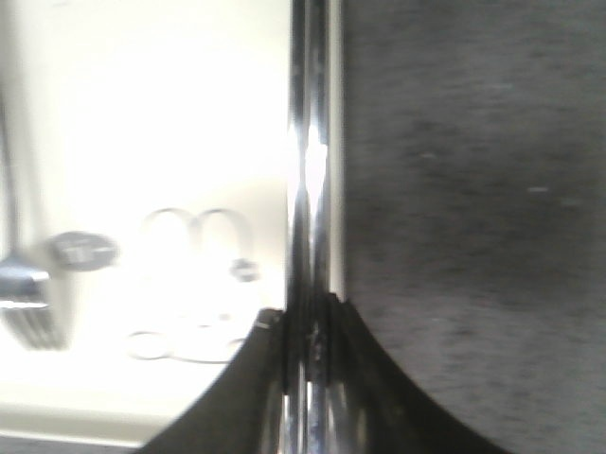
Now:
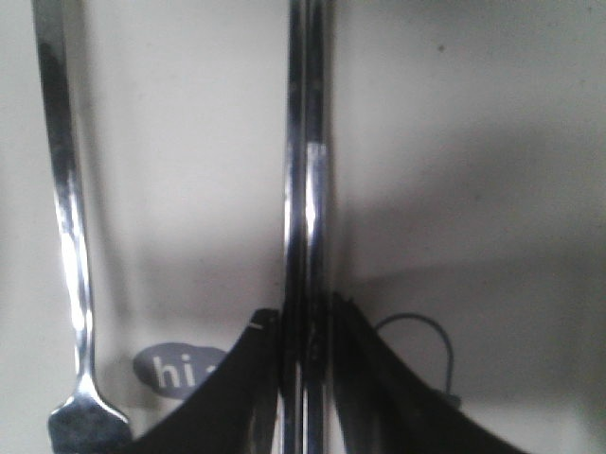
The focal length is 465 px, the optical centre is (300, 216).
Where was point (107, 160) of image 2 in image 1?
[32, 111]
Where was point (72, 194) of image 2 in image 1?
[9, 132]
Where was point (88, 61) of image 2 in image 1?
[23, 52]
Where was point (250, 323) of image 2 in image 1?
on the gripper
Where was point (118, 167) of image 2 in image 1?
[39, 116]
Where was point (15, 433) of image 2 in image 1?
out of view
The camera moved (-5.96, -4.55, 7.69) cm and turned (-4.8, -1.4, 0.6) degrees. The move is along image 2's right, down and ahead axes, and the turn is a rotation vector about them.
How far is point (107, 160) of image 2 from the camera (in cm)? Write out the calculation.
Match in image 1: (32, 111)
Lens distortion: small
Without the rotation = (32, 111) rotated by (4.8, 1.4, -0.6) degrees = (40, 74)
Parallax in y = 74 - 160 = -86 px
Pixels from centre = 74 - 216 = -142 px
Depth = (focal length · move down - pixels from centre · move ahead) / parallax = (465 · (-4.55) - (-142) · 7.69) / (-86) = (-2115.75 - (-1091.98)) / (-86) = -1023.77 / (-86) = 11.9 cm
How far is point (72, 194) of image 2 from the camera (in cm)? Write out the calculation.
Match in image 1: (9, 132)
Lens distortion: small
Without the rotation = (9, 132) rotated by (4.8, 1.4, -0.6) degrees = (18, 96)
Parallax in y = 96 - 194 = -98 px
Pixels from centre = 96 - 216 = -120 px
Depth = (focal length · move down - pixels from centre · move ahead) / parallax = (465 · (-4.55) - (-120) · 7.69) / (-98) = (-2115.75 - (-922.8)) / (-98) = -1192.95 / (-98) = 12.2 cm
